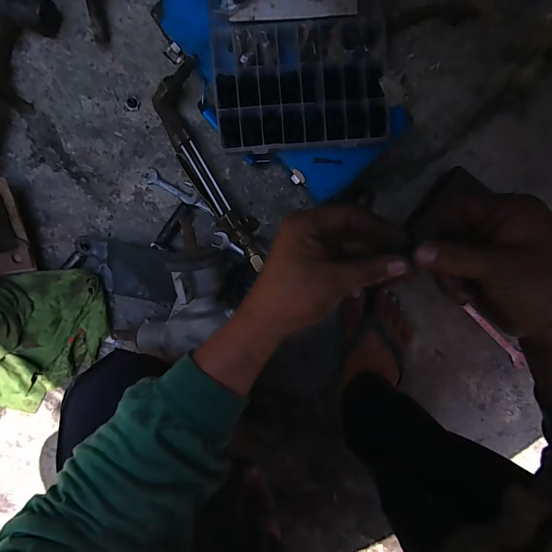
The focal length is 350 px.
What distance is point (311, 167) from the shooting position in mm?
433

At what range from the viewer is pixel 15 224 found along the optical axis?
0.49 meters

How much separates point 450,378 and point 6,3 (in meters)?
0.80

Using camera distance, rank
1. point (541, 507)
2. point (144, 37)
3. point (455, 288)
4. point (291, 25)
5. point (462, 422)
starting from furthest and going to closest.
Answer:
point (462, 422), point (144, 37), point (291, 25), point (455, 288), point (541, 507)

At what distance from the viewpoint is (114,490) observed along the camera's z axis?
0.806 feet

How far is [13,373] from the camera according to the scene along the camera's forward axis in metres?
0.55

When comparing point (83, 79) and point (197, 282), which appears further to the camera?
point (83, 79)

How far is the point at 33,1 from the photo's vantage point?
41.9 centimetres

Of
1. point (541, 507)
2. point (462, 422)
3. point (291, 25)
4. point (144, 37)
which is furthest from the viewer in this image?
point (462, 422)

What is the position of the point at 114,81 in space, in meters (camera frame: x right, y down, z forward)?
(-0.218, -0.262, 0.470)

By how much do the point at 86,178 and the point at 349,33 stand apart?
15.94 inches

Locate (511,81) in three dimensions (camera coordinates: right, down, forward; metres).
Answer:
(0.326, -0.268, 0.480)

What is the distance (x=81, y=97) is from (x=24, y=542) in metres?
0.49

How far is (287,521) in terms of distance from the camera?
1.921 feet

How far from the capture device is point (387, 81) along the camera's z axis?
11.04 inches

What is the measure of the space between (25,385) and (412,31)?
30.16 inches

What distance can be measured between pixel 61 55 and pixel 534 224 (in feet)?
1.89

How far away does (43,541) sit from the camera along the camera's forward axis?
0.719 ft

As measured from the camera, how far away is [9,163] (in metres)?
0.52

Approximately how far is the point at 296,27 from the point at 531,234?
330 millimetres

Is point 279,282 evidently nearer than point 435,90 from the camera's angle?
Yes

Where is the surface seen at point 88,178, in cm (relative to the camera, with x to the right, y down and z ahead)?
(-27.8, -14.4, 51.6)

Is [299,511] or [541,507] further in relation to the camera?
[299,511]
